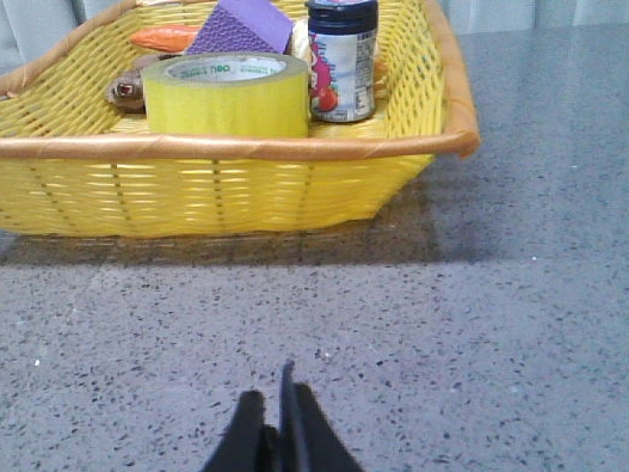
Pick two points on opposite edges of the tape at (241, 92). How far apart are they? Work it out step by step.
Actual size ≈ 10.4 cm
Edges: (145, 94), (307, 94)
Size in pixels = 307 − 145 = 162 px
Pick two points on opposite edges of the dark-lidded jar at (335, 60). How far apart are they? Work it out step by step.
Actual size ≈ 4.2 cm
Edges: (312, 60), (372, 60)
Size in pixels = 372 − 312 = 60 px
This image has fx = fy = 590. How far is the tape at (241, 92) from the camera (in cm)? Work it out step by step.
Depth = focal length × actual size / size in pixels = 590 × 10.4 / 162 = 37.9 cm
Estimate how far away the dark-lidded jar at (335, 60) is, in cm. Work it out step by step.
Depth = focal length × actual size / size in pixels = 590 × 4.2 / 60 = 41.3 cm
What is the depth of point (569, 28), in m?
0.675
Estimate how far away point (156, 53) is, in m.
0.545
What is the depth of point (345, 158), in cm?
25.1
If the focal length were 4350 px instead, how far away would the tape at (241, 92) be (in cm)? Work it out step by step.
Depth = focal length × actual size / size in pixels = 4350 × 10.4 / 162 = 279.3 cm
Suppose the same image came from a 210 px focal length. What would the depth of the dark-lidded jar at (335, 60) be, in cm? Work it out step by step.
Depth = focal length × actual size / size in pixels = 210 × 4.2 / 60 = 14.7 cm
